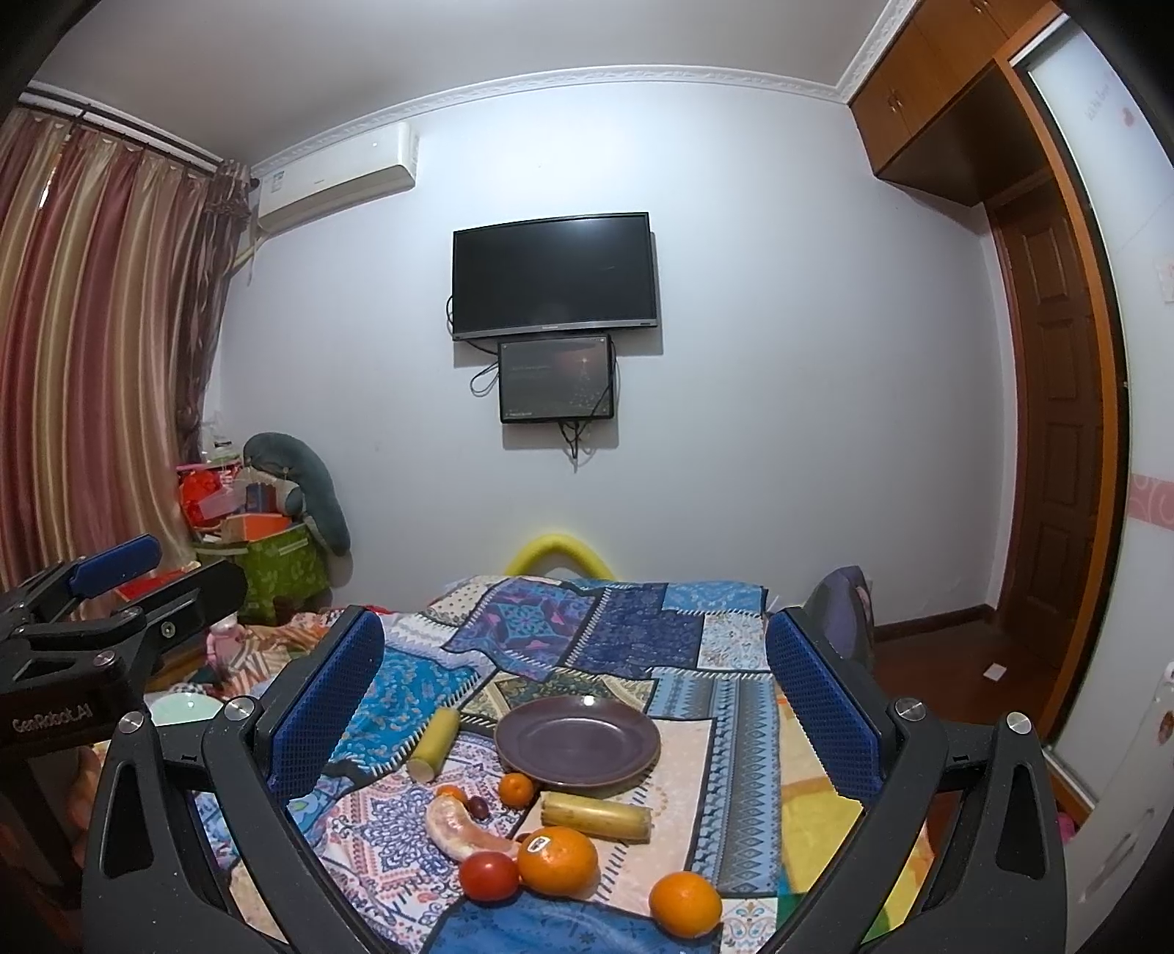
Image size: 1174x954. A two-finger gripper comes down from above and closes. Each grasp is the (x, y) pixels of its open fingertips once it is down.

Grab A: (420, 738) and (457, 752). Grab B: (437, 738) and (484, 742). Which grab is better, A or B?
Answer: A

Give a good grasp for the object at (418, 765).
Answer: [[405, 749], [467, 749]]

